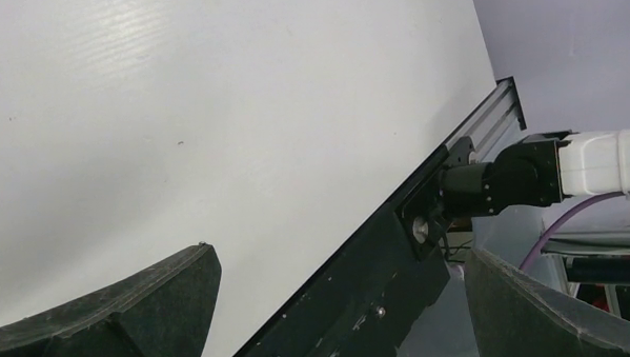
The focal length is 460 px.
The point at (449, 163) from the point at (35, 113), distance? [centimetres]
43.0
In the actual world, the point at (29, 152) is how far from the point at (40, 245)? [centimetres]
4.9
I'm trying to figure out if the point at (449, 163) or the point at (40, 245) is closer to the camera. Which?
point at (40, 245)
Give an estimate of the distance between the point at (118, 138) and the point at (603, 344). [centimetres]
27.4
